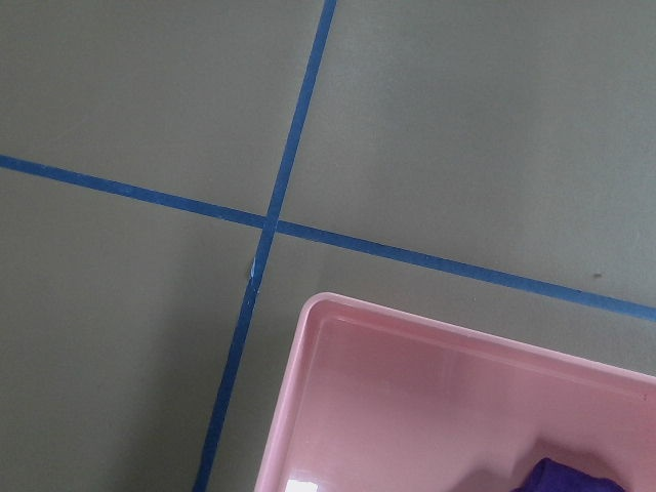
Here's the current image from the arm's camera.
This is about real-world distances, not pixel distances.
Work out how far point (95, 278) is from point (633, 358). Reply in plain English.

Point (95, 278) and point (633, 358) are 41.8 cm apart.

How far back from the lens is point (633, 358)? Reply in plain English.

In this image, the depth of point (633, 358) is roughly 35.9 cm.

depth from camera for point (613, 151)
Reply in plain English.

The estimated depth of point (613, 151) from the camera is 38.7 cm.

